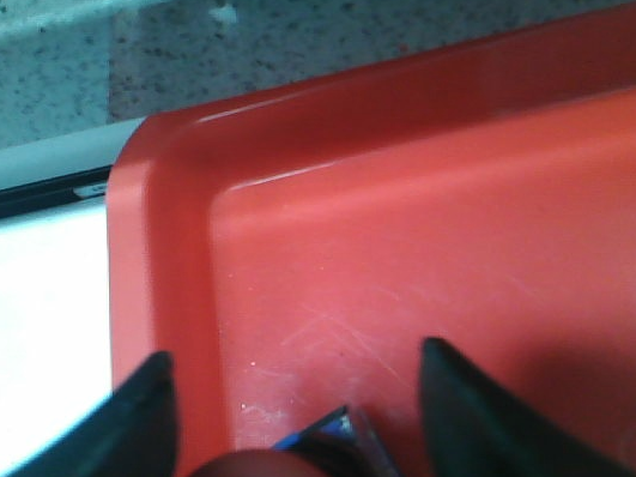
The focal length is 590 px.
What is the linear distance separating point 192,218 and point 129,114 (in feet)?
0.156

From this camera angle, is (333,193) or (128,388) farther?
(333,193)

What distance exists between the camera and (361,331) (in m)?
0.182

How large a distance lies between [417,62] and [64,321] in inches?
5.68

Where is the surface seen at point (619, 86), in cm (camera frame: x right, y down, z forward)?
(9.5, -4.8, 19.2)

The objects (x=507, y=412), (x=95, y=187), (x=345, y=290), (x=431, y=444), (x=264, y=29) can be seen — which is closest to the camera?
(x=507, y=412)

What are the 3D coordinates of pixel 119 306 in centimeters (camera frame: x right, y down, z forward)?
(-5.7, 2.0, 16.9)

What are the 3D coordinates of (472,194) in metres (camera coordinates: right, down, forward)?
(0.050, -0.014, 0.193)

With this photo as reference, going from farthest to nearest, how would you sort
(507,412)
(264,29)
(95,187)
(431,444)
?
(95,187)
(264,29)
(431,444)
(507,412)

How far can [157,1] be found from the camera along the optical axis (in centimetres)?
12.2

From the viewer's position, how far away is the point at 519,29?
150mm

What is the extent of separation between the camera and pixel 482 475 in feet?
0.284

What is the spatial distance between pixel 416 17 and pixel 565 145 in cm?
8.1

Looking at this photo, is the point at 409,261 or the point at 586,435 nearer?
the point at 586,435

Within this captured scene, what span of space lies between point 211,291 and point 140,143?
0.171 ft

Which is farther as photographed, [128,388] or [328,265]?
[328,265]

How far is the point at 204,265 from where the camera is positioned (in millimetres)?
193

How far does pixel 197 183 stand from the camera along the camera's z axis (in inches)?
7.66

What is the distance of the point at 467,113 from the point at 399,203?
1.39 inches

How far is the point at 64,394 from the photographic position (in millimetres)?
194

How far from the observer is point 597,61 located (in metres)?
0.178

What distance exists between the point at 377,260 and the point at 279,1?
0.090 metres

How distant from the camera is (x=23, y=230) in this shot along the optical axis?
0.714 ft
